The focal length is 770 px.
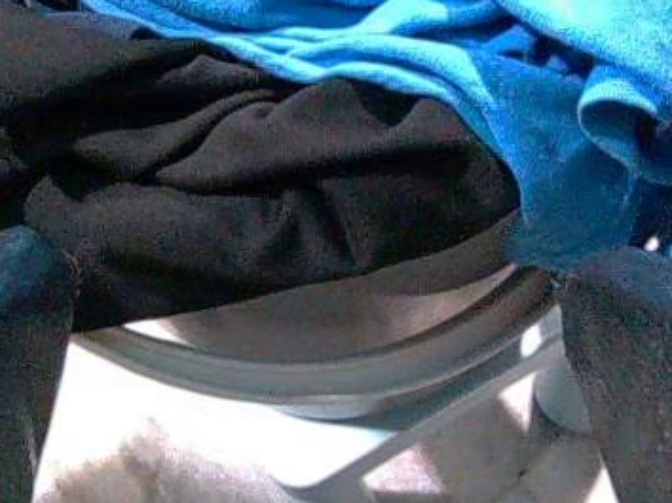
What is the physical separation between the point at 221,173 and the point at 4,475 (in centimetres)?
10.6

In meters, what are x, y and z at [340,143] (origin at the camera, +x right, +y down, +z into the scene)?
(0.001, -0.023, 0.167)

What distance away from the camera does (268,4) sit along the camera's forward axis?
7.41 inches

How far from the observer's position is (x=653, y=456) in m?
0.09

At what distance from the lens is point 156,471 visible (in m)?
0.75

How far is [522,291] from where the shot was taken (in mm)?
268

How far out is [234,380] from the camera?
0.869ft

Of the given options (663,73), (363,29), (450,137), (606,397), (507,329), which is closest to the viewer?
(606,397)

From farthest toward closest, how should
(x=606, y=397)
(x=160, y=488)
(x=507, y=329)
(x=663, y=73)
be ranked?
(x=160, y=488), (x=507, y=329), (x=663, y=73), (x=606, y=397)

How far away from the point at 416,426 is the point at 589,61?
35.2 centimetres

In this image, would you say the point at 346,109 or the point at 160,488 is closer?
the point at 346,109

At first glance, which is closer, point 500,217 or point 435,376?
point 500,217

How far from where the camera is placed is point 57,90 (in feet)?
0.55

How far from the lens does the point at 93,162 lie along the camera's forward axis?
178 millimetres

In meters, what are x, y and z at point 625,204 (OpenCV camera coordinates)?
(0.059, -0.010, 0.164)

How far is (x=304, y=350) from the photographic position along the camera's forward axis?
26.9 centimetres

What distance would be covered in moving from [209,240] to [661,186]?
0.313 ft

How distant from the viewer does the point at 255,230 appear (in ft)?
0.58

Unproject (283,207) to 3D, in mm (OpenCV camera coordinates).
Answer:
(-12, -10, 173)

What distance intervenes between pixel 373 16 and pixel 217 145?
0.05 meters

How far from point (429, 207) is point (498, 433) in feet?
1.98

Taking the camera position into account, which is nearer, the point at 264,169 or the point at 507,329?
the point at 264,169

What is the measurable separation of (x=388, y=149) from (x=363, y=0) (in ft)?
0.15
